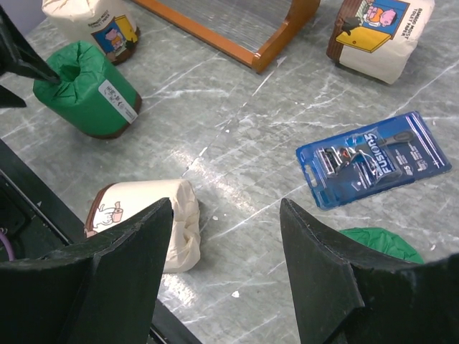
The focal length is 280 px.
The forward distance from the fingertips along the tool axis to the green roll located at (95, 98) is twenty-five centimetres.
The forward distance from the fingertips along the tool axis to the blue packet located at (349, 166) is eighteen centimetres.
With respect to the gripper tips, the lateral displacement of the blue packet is seventeen centimetres right.
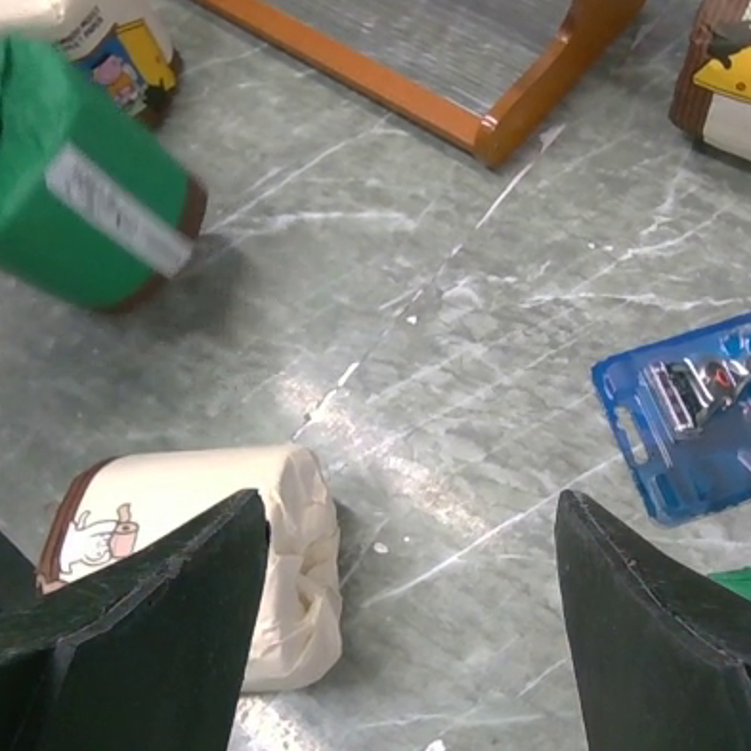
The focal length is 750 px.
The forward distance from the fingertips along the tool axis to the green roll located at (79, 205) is twenty-three centimetres.
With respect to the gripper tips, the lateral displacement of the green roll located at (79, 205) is seventeen centimetres left.
